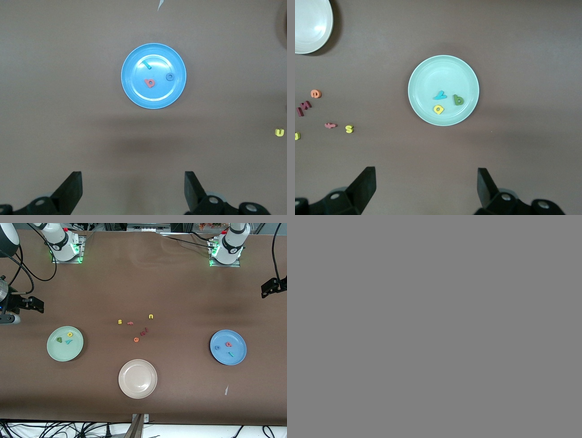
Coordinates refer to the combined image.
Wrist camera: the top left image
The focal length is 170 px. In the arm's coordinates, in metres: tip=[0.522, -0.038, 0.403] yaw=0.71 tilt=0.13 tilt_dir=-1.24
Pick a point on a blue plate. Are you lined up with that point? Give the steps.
Blue plate: pixel (155, 101)
Where the gripper would land: (147, 103)
Offset right in the image ~ 0.024 m
Offset up in the image ~ 0.005 m
Image right, in the arm's axes = (cos(yaw), sin(yaw)) = (cos(0.71), sin(0.71)) = (0.758, 0.652)
Image up, in the arm's axes = (-sin(yaw), cos(yaw)) = (-0.652, 0.758)
Move = offset right * image right + offset up * image up = 0.024 * (0.758, 0.652) + 0.005 * (-0.652, 0.758) = (0.015, 0.019) m
Goal = tip + move = (0.522, -0.038) + (0.015, 0.019) = (0.537, -0.019) m
Length of the move = sqrt(0.015**2 + 0.019**2) = 0.024 m
Lined up (within 0.02 m)? 0.024 >= 0.02, so no
